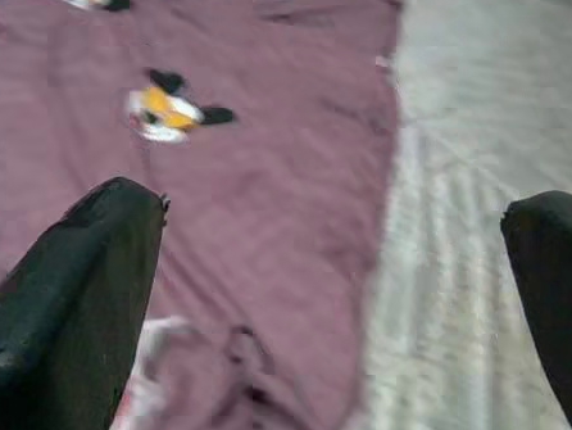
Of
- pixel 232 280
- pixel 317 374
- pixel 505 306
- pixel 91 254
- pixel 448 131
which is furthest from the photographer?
pixel 448 131

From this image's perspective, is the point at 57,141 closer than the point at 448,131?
Yes

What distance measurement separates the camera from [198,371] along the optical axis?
0.348 m

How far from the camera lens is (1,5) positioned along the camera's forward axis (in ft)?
2.480

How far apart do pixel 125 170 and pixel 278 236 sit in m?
0.182

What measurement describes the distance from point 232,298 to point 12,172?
27.1 cm

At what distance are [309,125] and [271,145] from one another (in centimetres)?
6.7

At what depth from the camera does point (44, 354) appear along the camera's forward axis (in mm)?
57

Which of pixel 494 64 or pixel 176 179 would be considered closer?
pixel 176 179

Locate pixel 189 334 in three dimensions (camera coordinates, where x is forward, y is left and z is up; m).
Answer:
(0.367, 0.066, -0.082)

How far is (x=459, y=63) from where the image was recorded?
87.8 cm

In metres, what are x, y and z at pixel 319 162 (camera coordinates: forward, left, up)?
(0.608, -0.041, 0.062)

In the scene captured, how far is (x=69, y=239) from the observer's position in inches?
2.82

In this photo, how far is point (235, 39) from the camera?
776 mm

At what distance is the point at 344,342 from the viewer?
17.25 inches

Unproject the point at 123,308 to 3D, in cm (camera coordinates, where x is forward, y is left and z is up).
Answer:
(8.1, 2.5, -1.4)

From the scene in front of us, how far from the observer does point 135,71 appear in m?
0.680

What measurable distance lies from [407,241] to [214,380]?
0.998ft

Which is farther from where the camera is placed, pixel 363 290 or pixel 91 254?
pixel 363 290

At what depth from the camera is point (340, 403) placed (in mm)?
407

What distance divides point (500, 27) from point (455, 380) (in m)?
0.800

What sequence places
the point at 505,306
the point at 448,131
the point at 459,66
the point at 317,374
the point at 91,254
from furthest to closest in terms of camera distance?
the point at 459,66 → the point at 448,131 → the point at 505,306 → the point at 317,374 → the point at 91,254
